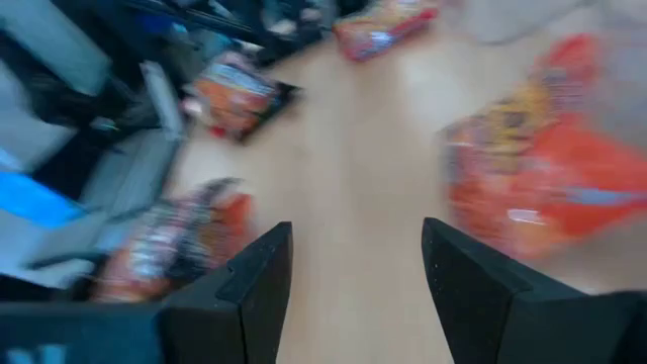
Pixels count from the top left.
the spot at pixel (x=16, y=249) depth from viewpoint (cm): 220.9
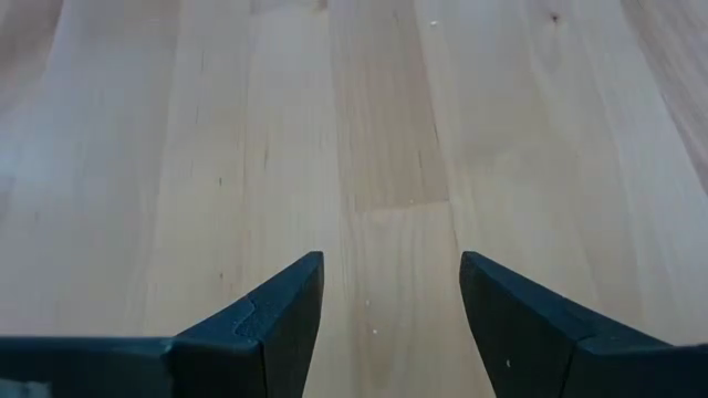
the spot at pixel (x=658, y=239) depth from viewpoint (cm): 13.3
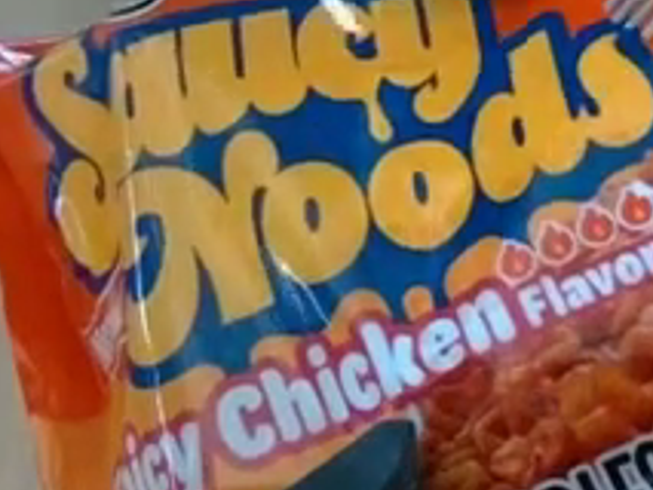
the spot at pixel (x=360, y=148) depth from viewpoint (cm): 11.8
